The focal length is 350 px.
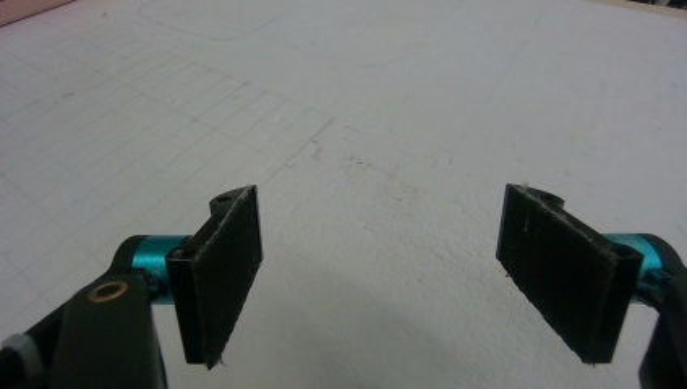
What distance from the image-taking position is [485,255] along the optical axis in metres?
0.156

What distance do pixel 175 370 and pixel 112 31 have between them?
0.324 meters

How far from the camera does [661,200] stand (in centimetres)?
17.2

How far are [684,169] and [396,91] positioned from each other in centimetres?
16.4

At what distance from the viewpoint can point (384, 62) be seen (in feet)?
0.866

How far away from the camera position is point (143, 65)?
27.8cm

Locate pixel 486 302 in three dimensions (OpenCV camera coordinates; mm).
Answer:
(58, 44, 142)

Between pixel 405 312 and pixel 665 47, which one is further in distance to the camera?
pixel 665 47

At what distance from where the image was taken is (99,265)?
0.162 m

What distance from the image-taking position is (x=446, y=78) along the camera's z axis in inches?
9.71

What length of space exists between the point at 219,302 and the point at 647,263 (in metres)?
0.088

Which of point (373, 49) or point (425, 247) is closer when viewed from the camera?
point (425, 247)

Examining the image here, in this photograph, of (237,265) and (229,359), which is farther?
(229,359)

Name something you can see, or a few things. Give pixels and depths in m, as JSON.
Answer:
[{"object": "white gridded mat", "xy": [389, 98], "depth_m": 0.235}]

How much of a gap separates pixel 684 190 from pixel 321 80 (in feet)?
0.711

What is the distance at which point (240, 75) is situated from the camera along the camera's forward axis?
0.858 feet

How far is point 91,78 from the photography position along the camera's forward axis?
0.883 ft

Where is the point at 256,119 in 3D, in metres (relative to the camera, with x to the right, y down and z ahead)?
(-0.055, -0.048, 0.226)
